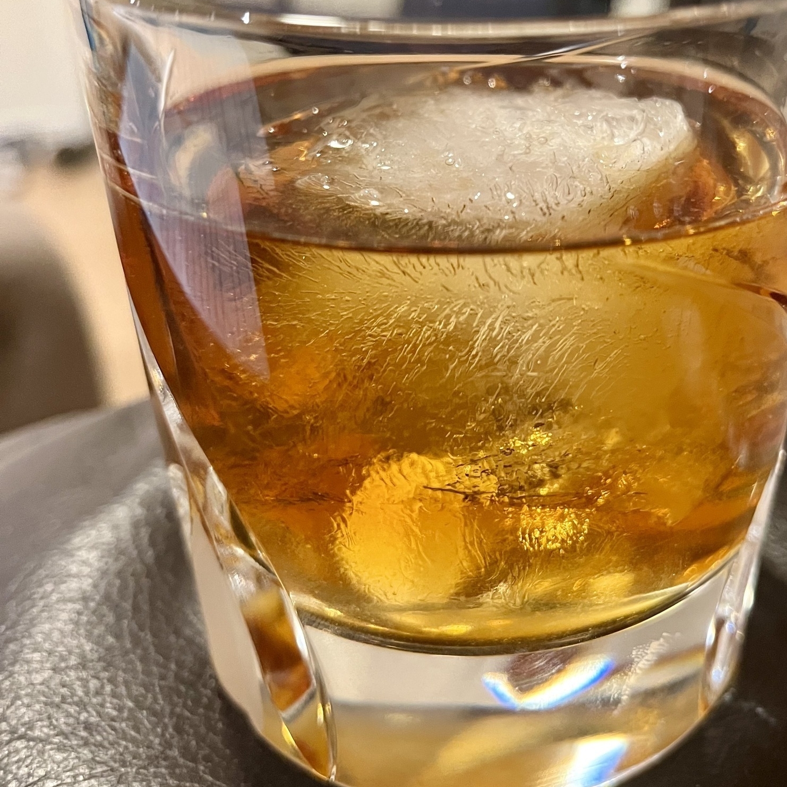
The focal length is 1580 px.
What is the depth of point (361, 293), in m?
0.177
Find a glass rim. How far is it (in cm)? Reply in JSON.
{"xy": [473, 28], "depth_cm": 16.0}
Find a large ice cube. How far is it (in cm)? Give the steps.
Location: (494, 162)
Edge pixels: (294, 166), (692, 147)
Apparent span = √((692 - 294)² + (166 - 147)²) = 398 px
Physical span ≈ 4.8 cm
Distance from the camera = focal length · physical span / apparent span = 1580 · 4.8 / 398 = 19.1 cm
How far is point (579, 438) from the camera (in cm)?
18.2
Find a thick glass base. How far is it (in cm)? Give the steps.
Location: (453, 693)
Edge pixels: (208, 627), (698, 719)
Apparent span = √((698 - 208)² + (719 - 627)²) = 499 px
Physical span ≈ 6.3 cm
Distance from the camera = focal length · physical span / apparent span = 1580 · 6.3 / 499 = 19.9 cm
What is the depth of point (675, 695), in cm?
20.9
